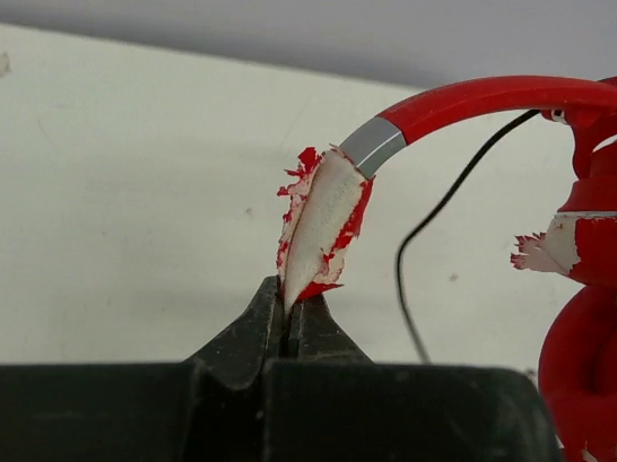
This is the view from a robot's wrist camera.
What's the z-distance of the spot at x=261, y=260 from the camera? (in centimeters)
39.3
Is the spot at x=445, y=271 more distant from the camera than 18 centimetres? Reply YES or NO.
YES.
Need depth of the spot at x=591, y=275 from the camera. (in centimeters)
13.6
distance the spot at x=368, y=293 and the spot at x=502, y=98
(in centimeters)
30.1
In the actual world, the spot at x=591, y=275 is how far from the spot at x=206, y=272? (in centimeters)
30.1
